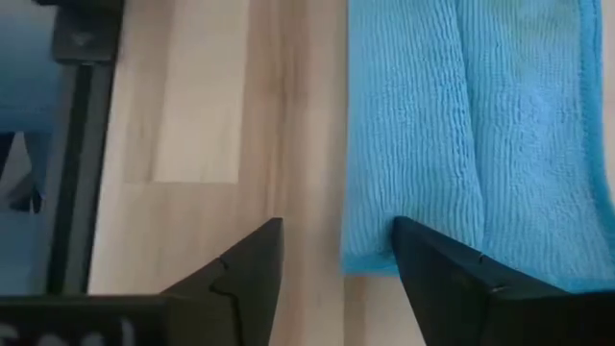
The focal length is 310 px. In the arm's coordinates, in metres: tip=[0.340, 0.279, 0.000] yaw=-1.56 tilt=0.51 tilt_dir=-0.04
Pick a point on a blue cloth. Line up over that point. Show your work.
Blue cloth: pixel (475, 109)
Where the gripper would land: (333, 226)
Gap right in the image: about 0.058 m
Gap up in the image: about 0.046 m
Image right, in the arm's axes = (cos(yaw), sin(yaw)) = (cos(-1.56), sin(-1.56)) = (0.011, -1.000)
Image up, in the arm's axes = (-sin(yaw), cos(yaw)) = (1.000, 0.011)
Move = gap right * image right + gap up * image up = 0.058 * (0.011, -1.000) + 0.046 * (1.000, 0.011) = (0.047, -0.057) m
Target = tip + move = (0.340, 0.279) + (0.047, -0.057) = (0.387, 0.222) m
Distance to move = sqrt(0.047^2 + (-0.057)^2) = 0.074 m
Lined up to begin with (within 0.02 m)? 0.074 >= 0.02, so no
